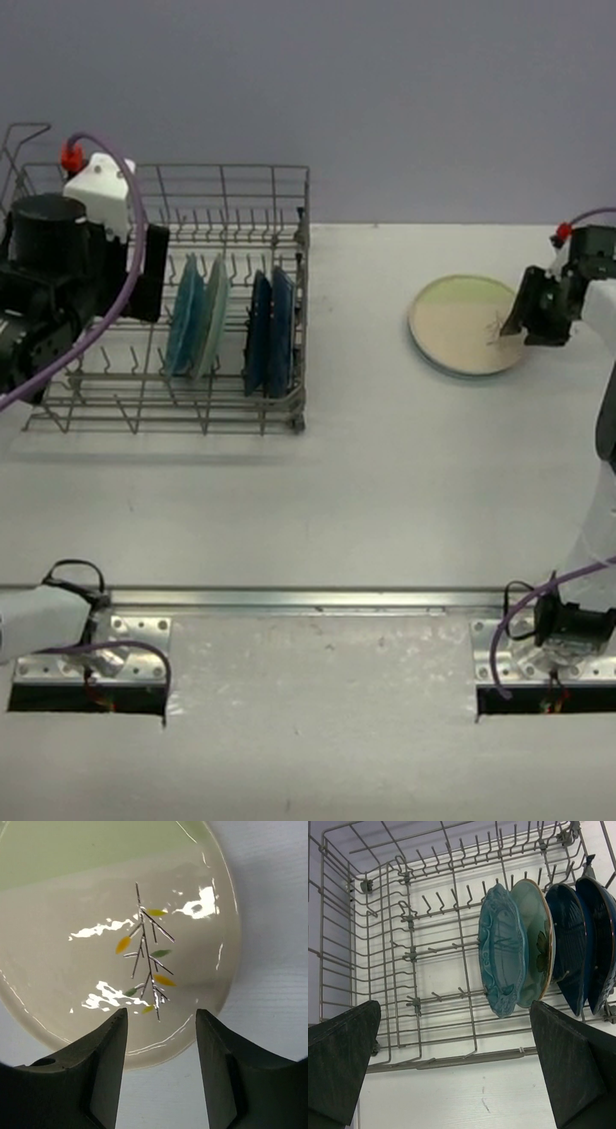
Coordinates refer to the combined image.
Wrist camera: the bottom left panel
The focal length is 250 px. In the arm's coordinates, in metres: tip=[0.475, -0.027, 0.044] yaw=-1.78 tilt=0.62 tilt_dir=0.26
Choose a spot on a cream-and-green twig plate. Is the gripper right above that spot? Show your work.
Cream-and-green twig plate: at (83, 949)
Where the gripper would land: (175, 996)
Offset right in the image ≈ -0.073 m
Offset up in the image ≈ 0.030 m
Image right, in the arm's axes = (cos(yaw), sin(yaw)) = (cos(-1.78), sin(-1.78)) = (-0.208, -0.978)
Image up, in the arm's axes = (-sin(yaw), cos(yaw)) = (0.978, -0.208)
Move = offset right * image right + offset up * image up = -0.073 * (-0.208, -0.978) + 0.030 * (0.978, -0.208) = (0.045, 0.065) m
Goal = tip + move = (0.475, -0.027) + (0.045, 0.065) = (0.520, 0.038) m
Distance to move = sqrt(0.045^2 + 0.065^2) = 0.079 m
Lined up (within 0.02 m)? 0.079 >= 0.02, so no
